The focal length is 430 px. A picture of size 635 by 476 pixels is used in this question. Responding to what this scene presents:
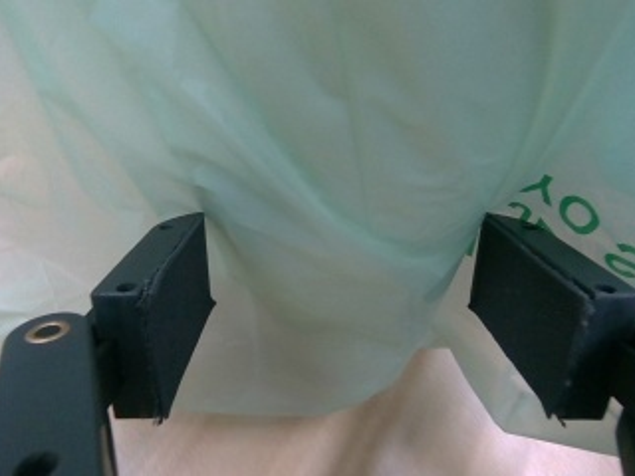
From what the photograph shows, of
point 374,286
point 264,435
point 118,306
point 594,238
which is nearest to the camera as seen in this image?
point 118,306

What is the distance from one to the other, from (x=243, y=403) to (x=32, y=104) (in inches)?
4.42

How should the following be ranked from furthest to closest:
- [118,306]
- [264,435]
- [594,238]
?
[264,435], [594,238], [118,306]

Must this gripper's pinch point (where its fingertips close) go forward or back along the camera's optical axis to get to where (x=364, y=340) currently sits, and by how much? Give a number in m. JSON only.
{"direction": "forward", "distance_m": 0.018}

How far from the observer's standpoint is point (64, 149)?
13.0 cm

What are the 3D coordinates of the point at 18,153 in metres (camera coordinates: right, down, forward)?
(-0.097, -0.027, 0.136)

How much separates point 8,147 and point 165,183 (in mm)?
70

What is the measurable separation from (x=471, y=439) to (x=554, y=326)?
0.083m

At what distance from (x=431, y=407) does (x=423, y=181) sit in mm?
93

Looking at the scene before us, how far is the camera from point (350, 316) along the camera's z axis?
123 mm

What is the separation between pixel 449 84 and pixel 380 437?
0.114 meters

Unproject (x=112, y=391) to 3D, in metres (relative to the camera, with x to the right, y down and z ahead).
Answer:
(-0.035, 0.026, 0.073)

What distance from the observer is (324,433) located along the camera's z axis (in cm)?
14.3

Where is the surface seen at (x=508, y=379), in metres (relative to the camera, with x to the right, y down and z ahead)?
(0.053, 0.040, 0.121)

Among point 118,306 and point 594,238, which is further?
point 594,238

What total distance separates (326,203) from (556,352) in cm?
5.4

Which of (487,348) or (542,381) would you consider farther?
(487,348)

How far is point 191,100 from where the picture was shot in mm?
91

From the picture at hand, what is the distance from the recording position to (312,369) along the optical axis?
0.138m

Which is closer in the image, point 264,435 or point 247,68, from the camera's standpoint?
point 247,68

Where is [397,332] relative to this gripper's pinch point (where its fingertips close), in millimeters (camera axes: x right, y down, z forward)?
(17, 20, 15)

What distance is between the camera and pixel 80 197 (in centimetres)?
12.5

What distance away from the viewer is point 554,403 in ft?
0.264

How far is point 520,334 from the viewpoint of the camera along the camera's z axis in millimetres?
90

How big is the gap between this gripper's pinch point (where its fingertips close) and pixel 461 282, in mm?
35

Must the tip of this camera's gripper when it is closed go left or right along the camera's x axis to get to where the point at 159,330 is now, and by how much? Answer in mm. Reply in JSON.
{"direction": "left", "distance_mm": 36}

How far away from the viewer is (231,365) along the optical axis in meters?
0.139
